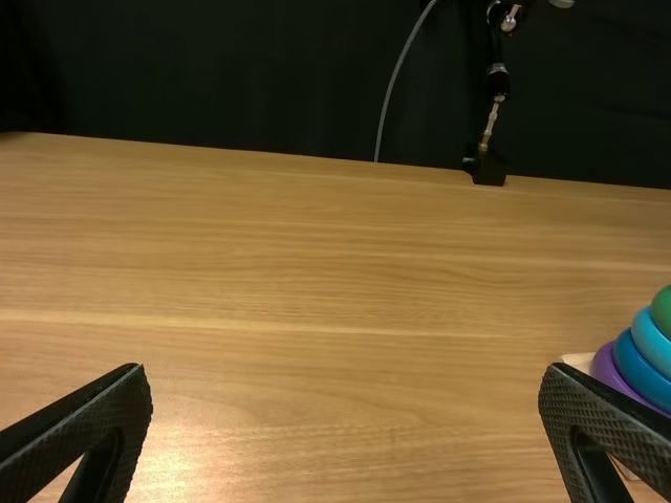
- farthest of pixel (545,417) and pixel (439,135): Pixel (439,135)
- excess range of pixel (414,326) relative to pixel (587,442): 10.3 inches
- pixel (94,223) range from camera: 15.8 inches
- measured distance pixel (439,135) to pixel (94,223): 20.3 inches
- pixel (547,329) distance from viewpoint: 13.6 inches
